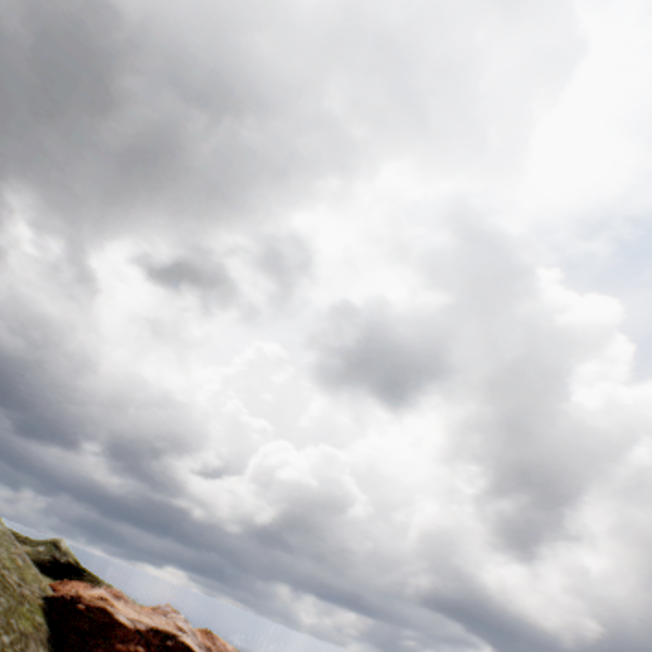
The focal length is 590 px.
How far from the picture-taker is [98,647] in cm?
3321

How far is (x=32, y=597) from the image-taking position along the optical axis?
33254 mm

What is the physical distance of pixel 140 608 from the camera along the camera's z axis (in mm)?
44148

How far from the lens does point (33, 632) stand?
30802 mm

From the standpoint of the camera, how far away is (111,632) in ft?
112

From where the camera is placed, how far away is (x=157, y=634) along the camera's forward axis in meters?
34.8

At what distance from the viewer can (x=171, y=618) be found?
1777 inches

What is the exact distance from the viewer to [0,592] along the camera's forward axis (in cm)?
3058
